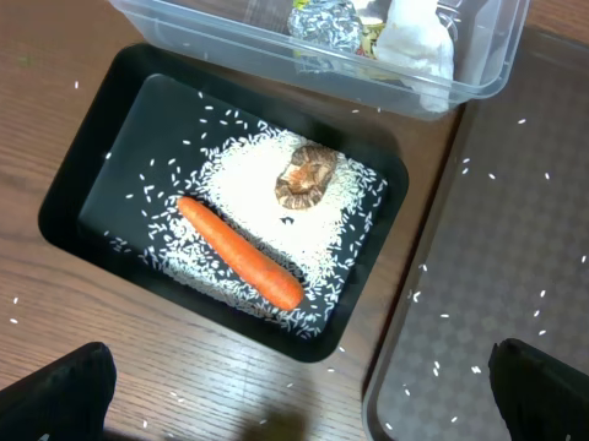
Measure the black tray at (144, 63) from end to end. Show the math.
Physical span ≈ 28.3 cm
Endpoints: (77, 133), (371, 266)
Span in the image = sqrt((371 - 77)^2 + (266 - 133)^2) = 323 px
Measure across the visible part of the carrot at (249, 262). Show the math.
Physical span ≈ 13.7 cm
Endpoints: (178, 202), (298, 303)
Span in the image = sqrt((298 - 178)^2 + (303 - 202)^2) = 157 px
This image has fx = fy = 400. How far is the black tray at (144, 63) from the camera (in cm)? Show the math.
Distance from the camera = focal length * physical span / span in the image = 400 * 28.3 / 323 = 35.0 cm
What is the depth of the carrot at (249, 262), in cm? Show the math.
Distance from the camera = focal length * physical span / span in the image = 400 * 13.7 / 157 = 34.9 cm
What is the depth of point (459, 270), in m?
0.361
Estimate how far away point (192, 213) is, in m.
0.348
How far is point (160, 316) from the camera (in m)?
0.361
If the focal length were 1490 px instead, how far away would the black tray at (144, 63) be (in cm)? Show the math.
Distance from the camera = focal length * physical span / span in the image = 1490 * 28.3 / 323 = 130.5 cm
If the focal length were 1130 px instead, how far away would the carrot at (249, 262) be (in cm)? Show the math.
Distance from the camera = focal length * physical span / span in the image = 1130 * 13.7 / 157 = 98.6 cm
